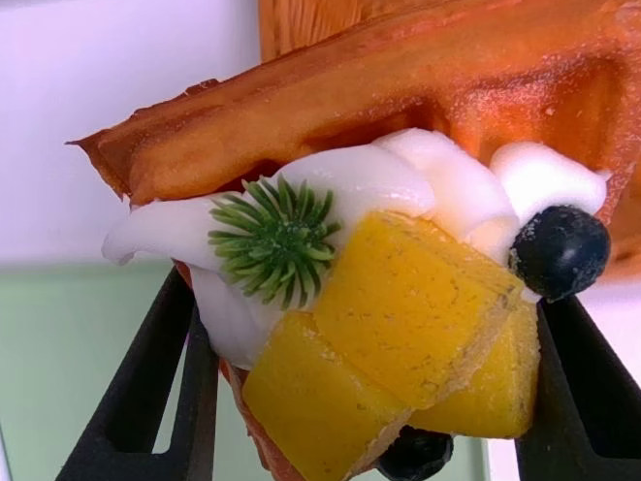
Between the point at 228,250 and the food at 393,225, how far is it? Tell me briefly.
I'd say 26 mm.
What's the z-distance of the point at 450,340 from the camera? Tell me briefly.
That's 81 mm.
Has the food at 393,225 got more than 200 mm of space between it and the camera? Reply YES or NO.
NO
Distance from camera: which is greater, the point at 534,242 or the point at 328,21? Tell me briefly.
The point at 328,21 is deeper.
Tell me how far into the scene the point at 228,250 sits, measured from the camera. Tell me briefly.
Depth: 94 mm.
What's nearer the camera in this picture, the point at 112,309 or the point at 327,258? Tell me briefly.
Going with the point at 327,258.
